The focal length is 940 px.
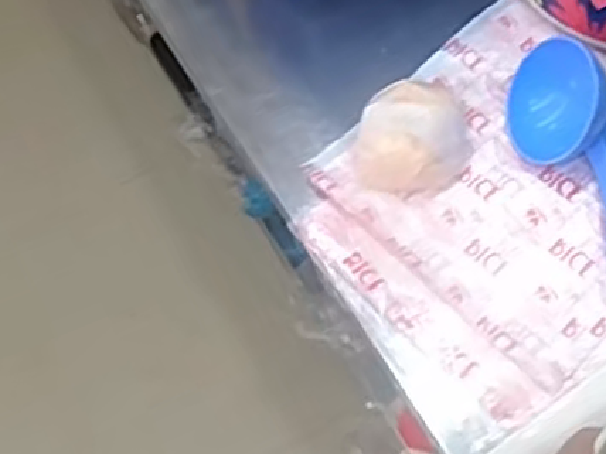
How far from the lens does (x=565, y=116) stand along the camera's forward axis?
0.706 m

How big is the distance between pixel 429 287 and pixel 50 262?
1307mm

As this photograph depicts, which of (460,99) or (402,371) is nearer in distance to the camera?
(402,371)

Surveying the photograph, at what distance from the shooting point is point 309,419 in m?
1.629

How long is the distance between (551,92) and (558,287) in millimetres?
159

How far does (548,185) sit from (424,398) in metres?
0.189

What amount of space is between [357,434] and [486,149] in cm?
75.2

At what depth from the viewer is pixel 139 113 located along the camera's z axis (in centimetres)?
195.1

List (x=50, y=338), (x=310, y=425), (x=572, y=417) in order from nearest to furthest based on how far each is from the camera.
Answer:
(x=572, y=417), (x=310, y=425), (x=50, y=338)

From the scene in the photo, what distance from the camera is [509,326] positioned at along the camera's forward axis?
67.0 cm

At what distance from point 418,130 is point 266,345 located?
1.032 metres

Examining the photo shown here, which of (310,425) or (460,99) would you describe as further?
(310,425)

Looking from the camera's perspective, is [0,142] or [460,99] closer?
[460,99]

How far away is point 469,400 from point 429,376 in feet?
0.107

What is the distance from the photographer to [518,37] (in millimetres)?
789

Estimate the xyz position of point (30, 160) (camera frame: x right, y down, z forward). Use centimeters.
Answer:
(-54.5, -13.9, 196.3)

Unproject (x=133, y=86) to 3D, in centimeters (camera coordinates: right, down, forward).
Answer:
(-34.8, -29.4, 197.9)

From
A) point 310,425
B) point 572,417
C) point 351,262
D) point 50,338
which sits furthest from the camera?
point 50,338

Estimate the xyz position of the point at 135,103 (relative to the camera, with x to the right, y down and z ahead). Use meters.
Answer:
(-0.339, -0.255, 1.953)

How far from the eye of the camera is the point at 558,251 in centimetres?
68.9

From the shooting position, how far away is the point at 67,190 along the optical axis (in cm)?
193.4

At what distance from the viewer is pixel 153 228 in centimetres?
189.4

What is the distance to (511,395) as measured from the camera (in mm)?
651
